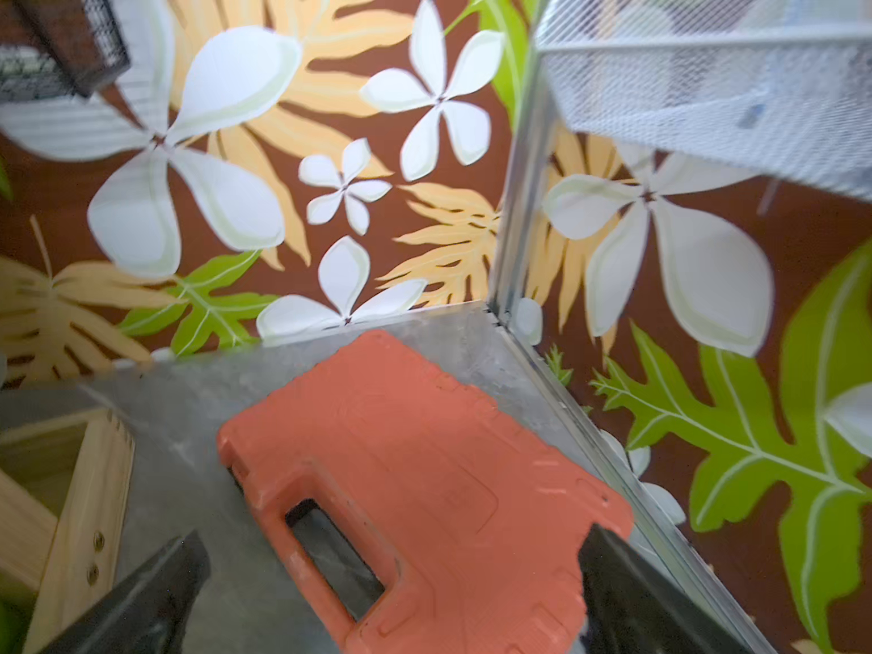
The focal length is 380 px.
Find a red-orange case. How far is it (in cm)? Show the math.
Pixel: (466, 511)
Edge pixels: (253, 406), (568, 646)
Size in the image = √((568 − 253)² + (646 − 406)²) = 396 px
Real size ≈ 25.9 cm
Distance = focal length × real size / size in the image = 380 × 25.9 / 396 = 24.9 cm
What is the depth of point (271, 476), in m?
0.28
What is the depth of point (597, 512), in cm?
25.2
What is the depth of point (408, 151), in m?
0.41
